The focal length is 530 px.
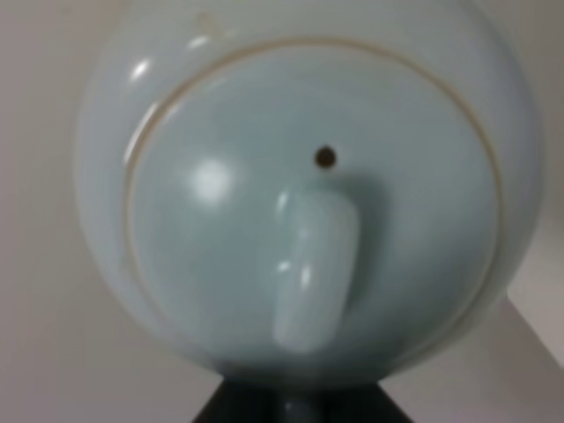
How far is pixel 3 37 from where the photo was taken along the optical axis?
0.805ft

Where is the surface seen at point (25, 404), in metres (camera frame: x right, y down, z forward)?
(-0.127, 0.092, 0.263)

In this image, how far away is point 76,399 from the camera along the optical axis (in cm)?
26.3

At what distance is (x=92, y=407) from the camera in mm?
263

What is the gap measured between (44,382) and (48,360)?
0.43 inches

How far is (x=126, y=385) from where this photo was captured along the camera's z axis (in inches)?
10.41

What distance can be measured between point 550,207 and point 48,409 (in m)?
0.243

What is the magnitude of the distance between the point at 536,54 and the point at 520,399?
0.193m

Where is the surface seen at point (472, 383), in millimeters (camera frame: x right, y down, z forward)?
(98, 89, 284)

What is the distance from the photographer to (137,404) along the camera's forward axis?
0.264m

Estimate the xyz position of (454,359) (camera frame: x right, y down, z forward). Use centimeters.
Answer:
(8.9, 7.7, 28.7)

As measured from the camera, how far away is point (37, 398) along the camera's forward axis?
264mm

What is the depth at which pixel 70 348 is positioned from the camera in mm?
264

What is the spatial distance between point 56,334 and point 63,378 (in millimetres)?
22

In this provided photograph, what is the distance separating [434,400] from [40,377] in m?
0.199

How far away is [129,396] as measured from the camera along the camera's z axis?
264mm

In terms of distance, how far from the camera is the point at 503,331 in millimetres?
290

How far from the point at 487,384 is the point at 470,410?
16 mm
